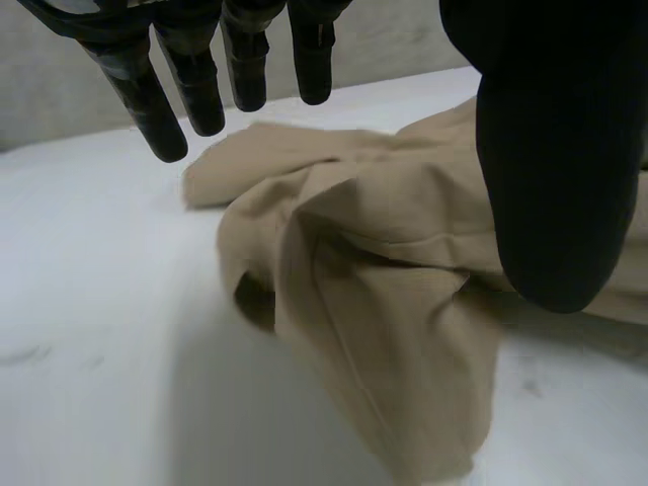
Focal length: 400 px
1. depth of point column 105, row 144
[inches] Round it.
Around 25 inches.
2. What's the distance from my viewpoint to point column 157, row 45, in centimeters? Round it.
The depth is 65 centimeters.
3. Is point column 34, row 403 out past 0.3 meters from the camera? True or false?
false
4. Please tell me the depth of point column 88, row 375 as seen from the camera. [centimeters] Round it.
Close to 22 centimeters.
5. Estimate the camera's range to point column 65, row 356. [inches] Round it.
9 inches from the camera.
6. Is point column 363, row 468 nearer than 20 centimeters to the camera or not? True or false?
true
